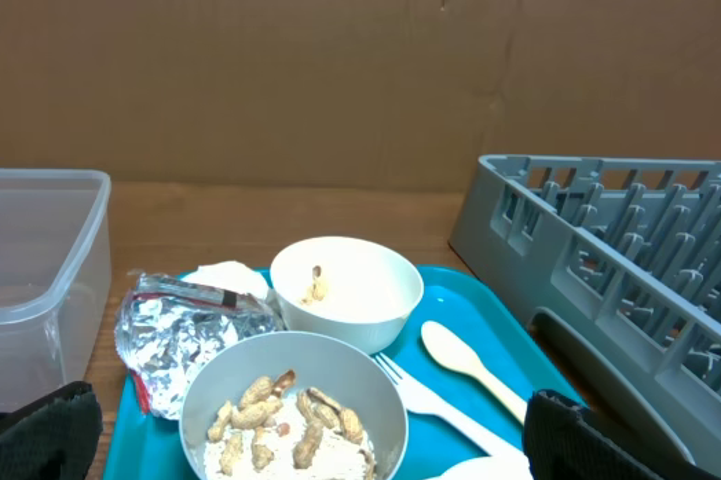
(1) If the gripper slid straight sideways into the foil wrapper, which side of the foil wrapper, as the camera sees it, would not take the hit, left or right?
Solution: left
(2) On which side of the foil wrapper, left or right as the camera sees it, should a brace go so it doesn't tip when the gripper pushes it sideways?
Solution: left
